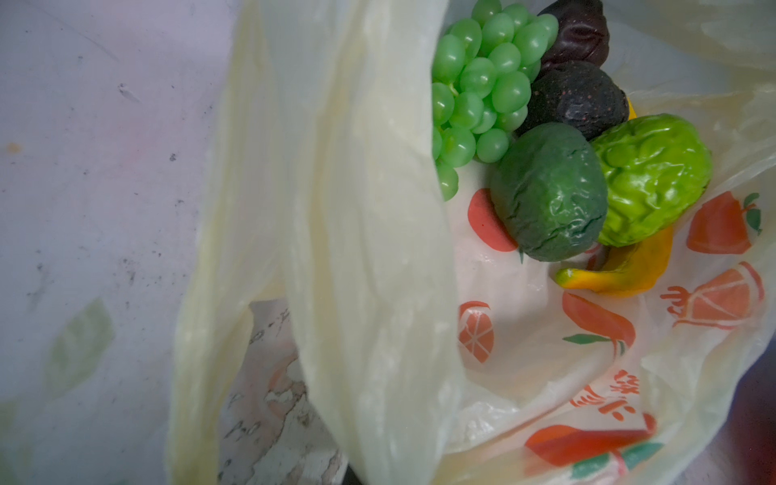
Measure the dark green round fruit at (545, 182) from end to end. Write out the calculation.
Physical size ≈ 6.1 cm
Edges: (518, 138), (587, 249)
Apparent size = sqrt((587 - 518)^2 + (249 - 138)^2) = 131 px
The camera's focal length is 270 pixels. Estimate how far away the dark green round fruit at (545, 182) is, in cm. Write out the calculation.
Depth = focal length * physical size / apparent size = 270 * 6.1 / 131 = 12.6 cm
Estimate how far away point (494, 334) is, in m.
0.148
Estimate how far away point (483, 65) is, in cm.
12.9
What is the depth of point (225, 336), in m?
0.112
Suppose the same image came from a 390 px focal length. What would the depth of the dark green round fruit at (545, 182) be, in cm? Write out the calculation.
Depth = focal length * physical size / apparent size = 390 * 6.1 / 131 = 18.2 cm
